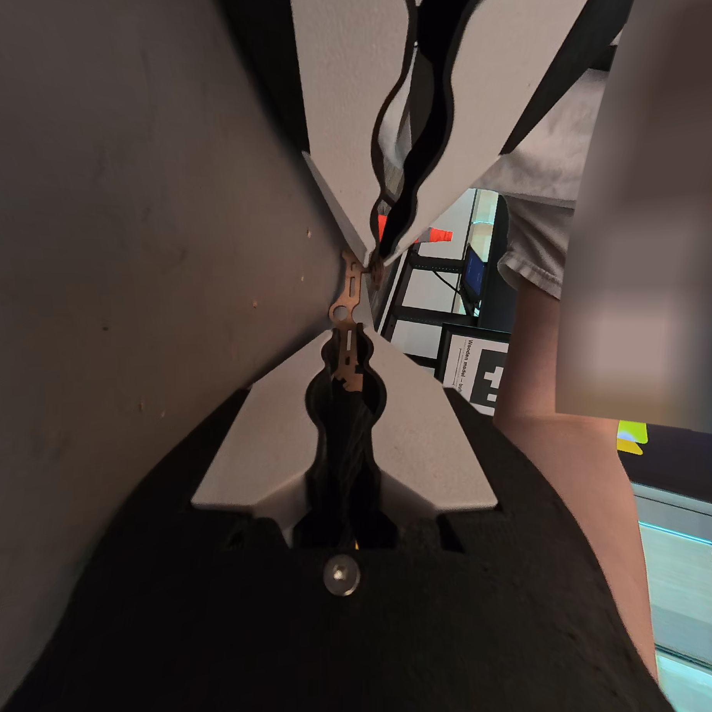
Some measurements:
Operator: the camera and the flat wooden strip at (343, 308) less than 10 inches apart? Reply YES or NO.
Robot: YES
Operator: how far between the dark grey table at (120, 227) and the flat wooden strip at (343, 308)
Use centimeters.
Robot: ~11.9 centimeters
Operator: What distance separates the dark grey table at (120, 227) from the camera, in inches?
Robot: ~2.2 inches
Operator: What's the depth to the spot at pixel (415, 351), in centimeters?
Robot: ~275.1 centimeters
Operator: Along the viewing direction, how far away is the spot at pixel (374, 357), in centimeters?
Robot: ~11.0 centimeters
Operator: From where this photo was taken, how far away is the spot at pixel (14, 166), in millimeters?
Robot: ~41 millimeters
